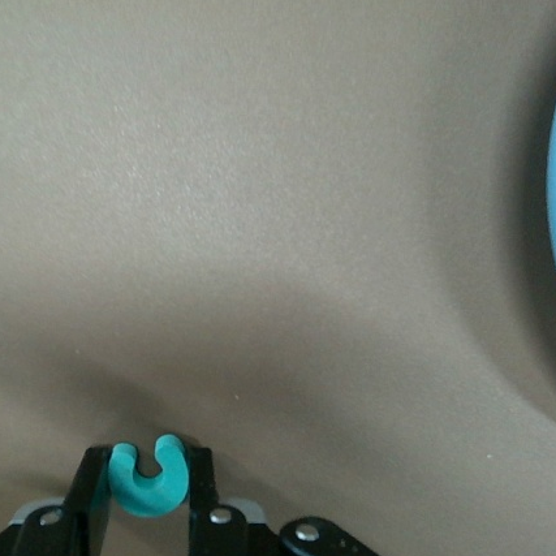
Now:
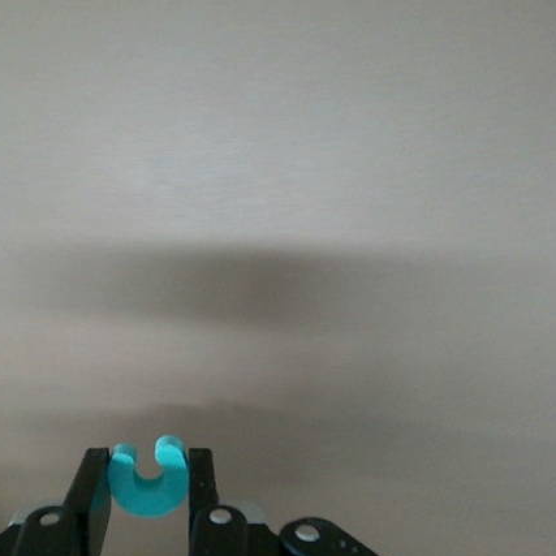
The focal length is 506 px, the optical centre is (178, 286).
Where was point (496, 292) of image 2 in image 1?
[108, 93]
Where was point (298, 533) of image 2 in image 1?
on the gripper
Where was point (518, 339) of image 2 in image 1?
[113, 163]
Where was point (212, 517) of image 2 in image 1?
on the gripper
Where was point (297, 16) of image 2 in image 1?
out of view
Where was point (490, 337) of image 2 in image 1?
[80, 148]
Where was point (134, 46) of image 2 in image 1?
out of view
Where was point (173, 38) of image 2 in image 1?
out of view
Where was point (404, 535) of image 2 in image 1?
out of view
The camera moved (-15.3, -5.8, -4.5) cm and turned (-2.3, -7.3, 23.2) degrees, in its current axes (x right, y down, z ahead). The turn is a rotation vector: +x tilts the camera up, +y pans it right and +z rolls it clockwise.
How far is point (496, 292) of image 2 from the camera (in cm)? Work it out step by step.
In image 1: (108, 93)
Lens distortion: small
With the camera's turn undone = (108, 93) rotated by (2.3, 7.3, -23.2) degrees = (97, 104)
Disparity in x = 97 - 496 = -399 px
Pixels from centre = 97 - 178 = -81 px
Depth = (focal length * move right - pixels from centre * move ahead) / disparity = (506 * (-15.3) - (-81) * (-4.5)) / (-399) = (-7741.8 - 364.5) / (-399) = -8106.3 / (-399) = 20.3 cm
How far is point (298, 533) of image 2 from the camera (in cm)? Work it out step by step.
In image 1: it moves with the camera, so can't triangulate
Depth by eye ~ 10.9 cm
